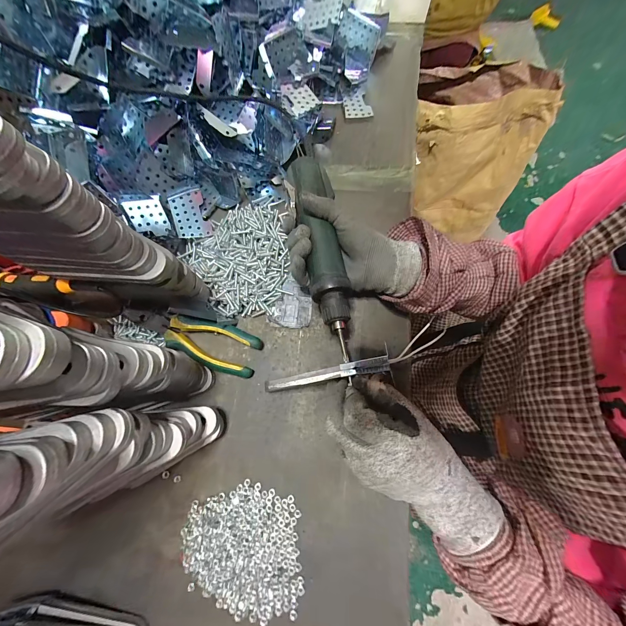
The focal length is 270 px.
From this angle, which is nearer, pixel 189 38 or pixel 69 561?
pixel 69 561

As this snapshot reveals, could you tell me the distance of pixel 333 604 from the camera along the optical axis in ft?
0.824

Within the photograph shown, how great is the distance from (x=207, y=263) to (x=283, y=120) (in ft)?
0.744

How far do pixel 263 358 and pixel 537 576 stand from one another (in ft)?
0.966

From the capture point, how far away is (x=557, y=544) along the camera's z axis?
7.93 inches

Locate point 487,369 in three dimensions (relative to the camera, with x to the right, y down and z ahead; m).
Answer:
(0.214, 0.070, 0.327)

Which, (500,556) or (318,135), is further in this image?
(318,135)

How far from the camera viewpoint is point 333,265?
0.269 meters

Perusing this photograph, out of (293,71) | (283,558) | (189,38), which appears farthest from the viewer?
(293,71)

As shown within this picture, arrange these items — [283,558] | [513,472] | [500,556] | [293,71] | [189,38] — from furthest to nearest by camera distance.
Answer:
[293,71]
[189,38]
[513,472]
[283,558]
[500,556]

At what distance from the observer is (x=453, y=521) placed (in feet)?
0.716

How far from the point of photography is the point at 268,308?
13.21 inches

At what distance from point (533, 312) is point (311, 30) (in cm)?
52.6

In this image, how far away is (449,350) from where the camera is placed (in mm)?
467

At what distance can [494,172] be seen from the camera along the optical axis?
632 mm

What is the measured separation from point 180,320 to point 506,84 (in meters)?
0.838

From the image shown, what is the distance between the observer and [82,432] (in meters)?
0.161

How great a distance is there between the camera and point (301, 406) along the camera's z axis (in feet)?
0.995

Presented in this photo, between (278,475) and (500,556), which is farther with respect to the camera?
(278,475)

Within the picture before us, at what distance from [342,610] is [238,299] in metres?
0.328

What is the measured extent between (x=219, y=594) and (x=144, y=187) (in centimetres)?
45.9

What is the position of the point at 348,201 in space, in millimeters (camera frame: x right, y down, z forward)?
(51, -158, 378)

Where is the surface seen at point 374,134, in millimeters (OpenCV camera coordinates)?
(97, -279, 415)
